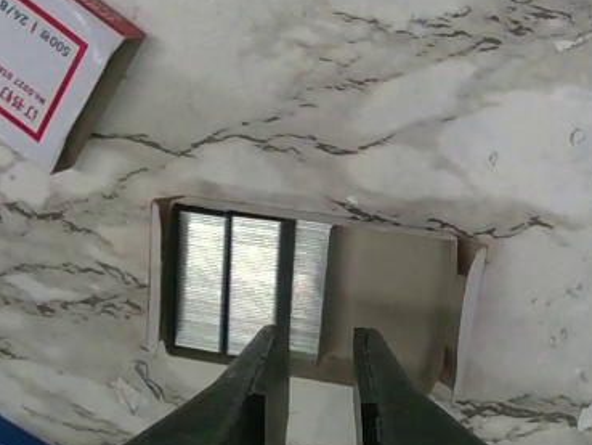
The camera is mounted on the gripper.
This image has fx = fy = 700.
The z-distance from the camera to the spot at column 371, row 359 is 12 centimetres.
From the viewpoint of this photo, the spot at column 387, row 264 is 17 centimetres away.
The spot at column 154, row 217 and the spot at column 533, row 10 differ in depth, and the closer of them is the spot at column 533, row 10.
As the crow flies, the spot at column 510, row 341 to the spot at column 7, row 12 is 14 centimetres.
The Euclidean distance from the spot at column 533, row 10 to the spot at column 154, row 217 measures 10 centimetres.
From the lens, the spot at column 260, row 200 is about 17 centimetres away.
